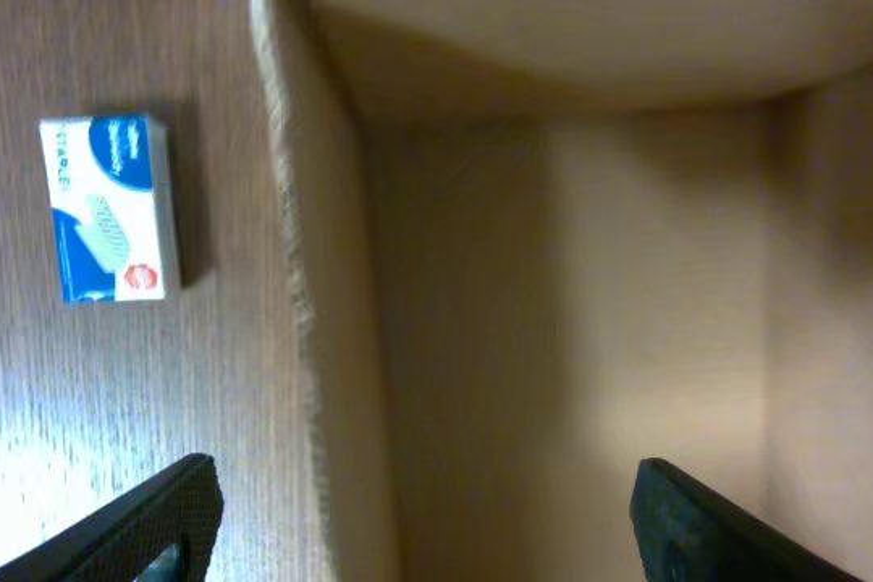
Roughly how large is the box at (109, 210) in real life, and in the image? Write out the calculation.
Physical size ≈ 5.2 cm
Edges: (101, 117), (118, 301)
Apparent size = √((118 - 101)² + (301 - 117)²) = 185 px
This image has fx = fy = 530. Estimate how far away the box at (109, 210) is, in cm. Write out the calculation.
Distance = focal length × physical size / apparent size = 530 × 5.2 / 185 = 14.9 cm
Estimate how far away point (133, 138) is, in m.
0.146
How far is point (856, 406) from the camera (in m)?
0.140
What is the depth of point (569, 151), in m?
0.166
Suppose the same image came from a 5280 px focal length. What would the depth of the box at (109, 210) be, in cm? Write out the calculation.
Distance = focal length × physical size / apparent size = 5280 × 5.2 / 185 = 148.4 cm
